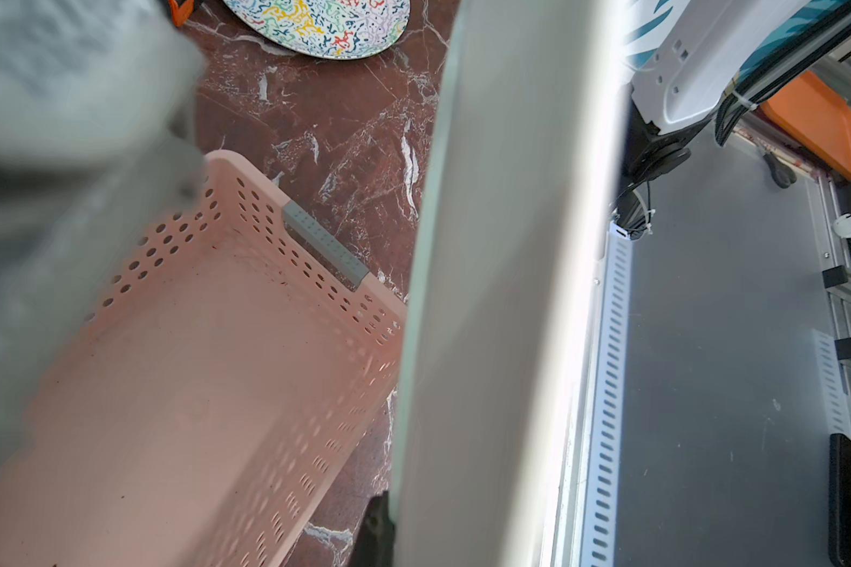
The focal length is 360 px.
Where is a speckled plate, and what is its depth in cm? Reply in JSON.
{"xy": [340, 20], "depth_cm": 45.8}
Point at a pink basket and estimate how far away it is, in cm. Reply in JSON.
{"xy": [203, 409], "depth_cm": 29.3}
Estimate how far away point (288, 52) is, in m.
0.427
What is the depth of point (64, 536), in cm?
24.7
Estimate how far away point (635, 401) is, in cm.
42.1
